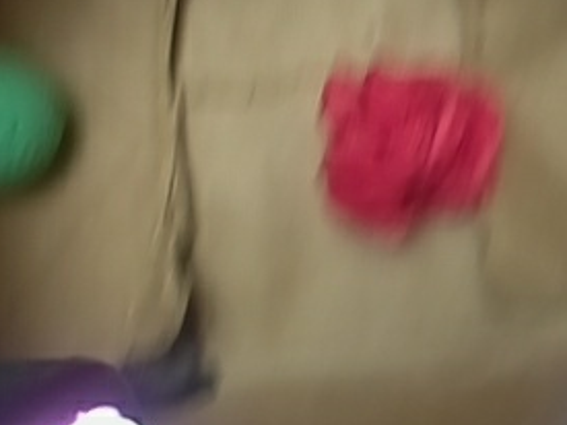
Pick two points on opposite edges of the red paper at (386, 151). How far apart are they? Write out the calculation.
True span ≈ 5.6 cm
Opposite edges: (324, 151), (499, 151)
Span in pixels = 499 − 324 = 175 px
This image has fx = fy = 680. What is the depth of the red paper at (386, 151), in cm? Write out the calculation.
Distance from the camera = focal length × true span / span in pixels = 680 × 5.6 / 175 = 21.8 cm
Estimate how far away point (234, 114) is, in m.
0.24
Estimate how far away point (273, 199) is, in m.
0.24
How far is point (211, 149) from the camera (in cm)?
23.5
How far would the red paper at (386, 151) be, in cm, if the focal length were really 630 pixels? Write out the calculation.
Distance from the camera = focal length × true span / span in pixels = 630 × 5.6 / 175 = 20.2 cm
